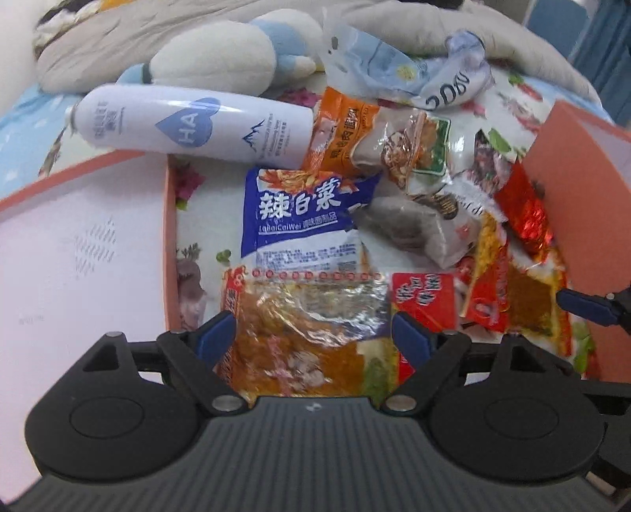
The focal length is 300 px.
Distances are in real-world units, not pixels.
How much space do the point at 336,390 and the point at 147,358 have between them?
126mm

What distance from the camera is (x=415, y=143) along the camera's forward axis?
245 millimetres

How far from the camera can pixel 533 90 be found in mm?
449

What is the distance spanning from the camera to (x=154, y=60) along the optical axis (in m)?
0.22

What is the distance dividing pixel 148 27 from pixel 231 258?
1.494ft

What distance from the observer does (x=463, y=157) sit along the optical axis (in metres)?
0.26

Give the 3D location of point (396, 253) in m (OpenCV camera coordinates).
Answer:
(0.065, 0.005, 0.231)

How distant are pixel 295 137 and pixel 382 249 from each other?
114 millimetres

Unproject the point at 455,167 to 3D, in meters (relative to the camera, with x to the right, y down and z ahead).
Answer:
(0.138, -0.078, 0.259)

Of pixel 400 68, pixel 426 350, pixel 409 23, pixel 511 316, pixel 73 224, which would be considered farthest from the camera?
pixel 409 23

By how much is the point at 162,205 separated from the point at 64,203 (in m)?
0.14

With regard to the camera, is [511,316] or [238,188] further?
[238,188]

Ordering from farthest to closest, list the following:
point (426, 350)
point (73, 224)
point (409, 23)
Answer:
point (409, 23) > point (73, 224) > point (426, 350)

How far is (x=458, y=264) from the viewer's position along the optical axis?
0.22 m

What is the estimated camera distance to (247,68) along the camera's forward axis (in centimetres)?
23.5

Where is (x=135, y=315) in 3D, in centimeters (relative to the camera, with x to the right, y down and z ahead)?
(-13.6, 5.2, 18.9)

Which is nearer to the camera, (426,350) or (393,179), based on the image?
(426,350)

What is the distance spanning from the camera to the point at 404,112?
0.25 m

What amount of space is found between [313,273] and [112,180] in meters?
0.23

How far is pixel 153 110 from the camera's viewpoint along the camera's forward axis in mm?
188

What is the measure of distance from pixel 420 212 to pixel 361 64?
0.845 feet

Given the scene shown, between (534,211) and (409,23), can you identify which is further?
(409,23)

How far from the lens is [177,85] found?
0.700 feet
